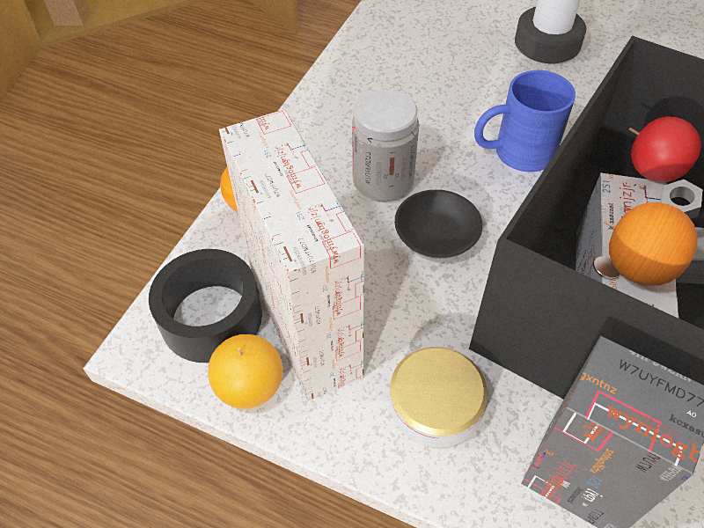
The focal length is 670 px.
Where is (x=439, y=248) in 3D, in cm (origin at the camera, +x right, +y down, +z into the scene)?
(9.3, -1.6, 71.2)

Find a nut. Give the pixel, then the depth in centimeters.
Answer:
[684, 192], 61.3 centimeters

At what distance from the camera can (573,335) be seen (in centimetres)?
53.9

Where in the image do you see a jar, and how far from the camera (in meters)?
(385,144), 0.684 meters

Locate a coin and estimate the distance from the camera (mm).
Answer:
(605,267), 577 mm

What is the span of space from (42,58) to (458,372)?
184.4 centimetres

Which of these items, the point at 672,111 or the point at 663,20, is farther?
the point at 663,20

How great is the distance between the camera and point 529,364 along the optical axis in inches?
23.82

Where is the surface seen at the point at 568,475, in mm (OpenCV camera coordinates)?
(165, 161, 509)

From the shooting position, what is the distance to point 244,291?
629mm

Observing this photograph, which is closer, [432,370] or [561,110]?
[432,370]

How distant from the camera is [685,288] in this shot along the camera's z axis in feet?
2.23

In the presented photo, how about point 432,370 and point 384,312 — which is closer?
point 432,370

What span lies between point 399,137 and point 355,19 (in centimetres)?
35.9

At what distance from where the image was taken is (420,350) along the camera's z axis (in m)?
0.61

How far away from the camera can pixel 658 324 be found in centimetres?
47.4

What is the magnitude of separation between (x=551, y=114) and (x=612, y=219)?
155 mm

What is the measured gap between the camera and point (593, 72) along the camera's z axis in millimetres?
886

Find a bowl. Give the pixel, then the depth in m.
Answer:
[438, 223], 0.732 m

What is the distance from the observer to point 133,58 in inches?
77.46

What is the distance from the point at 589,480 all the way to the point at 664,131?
0.32m
